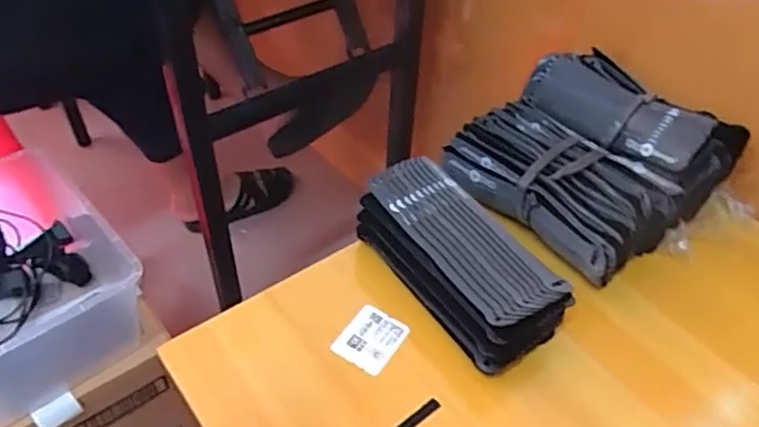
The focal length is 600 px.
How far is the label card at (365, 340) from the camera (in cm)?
53.3
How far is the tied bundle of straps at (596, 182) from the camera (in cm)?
64.5
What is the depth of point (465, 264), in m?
0.52
